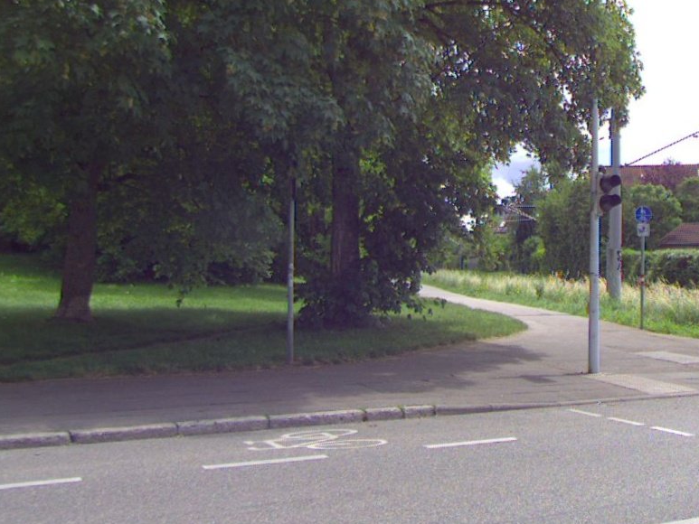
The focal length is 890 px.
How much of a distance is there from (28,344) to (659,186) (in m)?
54.4

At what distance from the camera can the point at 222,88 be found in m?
9.80

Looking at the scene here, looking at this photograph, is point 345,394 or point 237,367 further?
point 237,367

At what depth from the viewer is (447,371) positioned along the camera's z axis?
12.1 meters

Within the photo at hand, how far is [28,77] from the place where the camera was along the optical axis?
1100 cm

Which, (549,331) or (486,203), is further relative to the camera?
(549,331)

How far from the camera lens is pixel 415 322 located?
57.4 feet

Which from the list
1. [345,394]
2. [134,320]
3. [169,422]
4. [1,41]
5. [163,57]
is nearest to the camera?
[169,422]

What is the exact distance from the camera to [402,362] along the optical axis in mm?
12842

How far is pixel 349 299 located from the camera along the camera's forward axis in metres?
17.1

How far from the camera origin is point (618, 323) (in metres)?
20.9

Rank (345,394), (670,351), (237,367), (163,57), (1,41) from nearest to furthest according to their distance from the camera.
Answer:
(1,41), (345,394), (163,57), (237,367), (670,351)

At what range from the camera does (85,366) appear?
38.7ft

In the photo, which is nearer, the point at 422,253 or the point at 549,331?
the point at 422,253

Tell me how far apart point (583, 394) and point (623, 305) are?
47.7 feet

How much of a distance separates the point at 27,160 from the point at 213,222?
2.46 meters

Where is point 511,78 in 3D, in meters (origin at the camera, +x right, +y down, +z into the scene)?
(2.54, -2.75, 13.76)

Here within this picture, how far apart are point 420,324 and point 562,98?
4.90 m

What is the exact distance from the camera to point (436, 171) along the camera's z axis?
1664 centimetres

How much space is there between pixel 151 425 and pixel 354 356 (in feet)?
17.4

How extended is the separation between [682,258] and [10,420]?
4401cm

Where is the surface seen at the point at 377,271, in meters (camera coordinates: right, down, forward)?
(0.53, 0.17, 16.42)

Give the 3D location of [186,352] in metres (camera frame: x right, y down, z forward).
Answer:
(-2.27, 1.23, 12.75)
